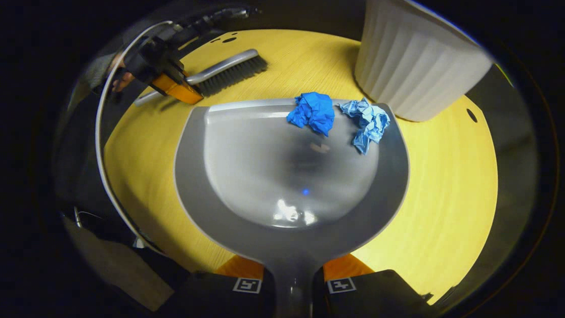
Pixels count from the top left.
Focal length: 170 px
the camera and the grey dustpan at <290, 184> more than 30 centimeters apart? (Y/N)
N.
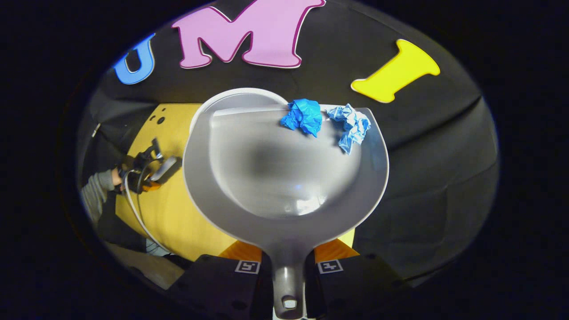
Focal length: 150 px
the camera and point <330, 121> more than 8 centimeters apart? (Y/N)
Y.
